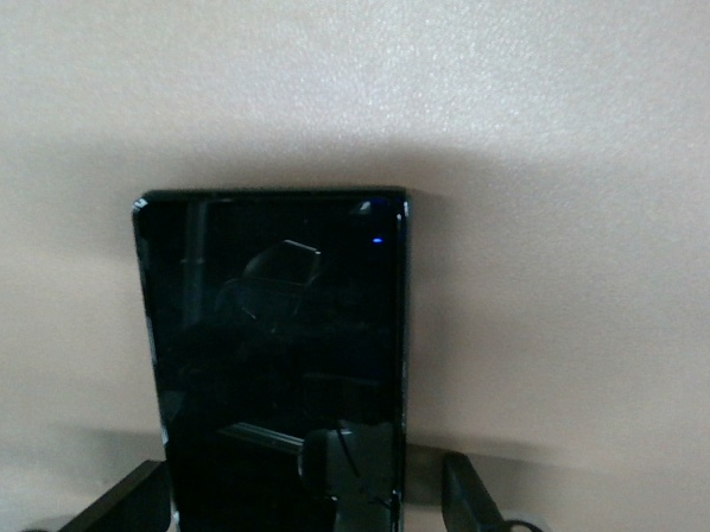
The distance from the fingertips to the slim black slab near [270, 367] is 5.8 centimetres.
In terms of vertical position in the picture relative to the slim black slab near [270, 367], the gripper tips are further down.
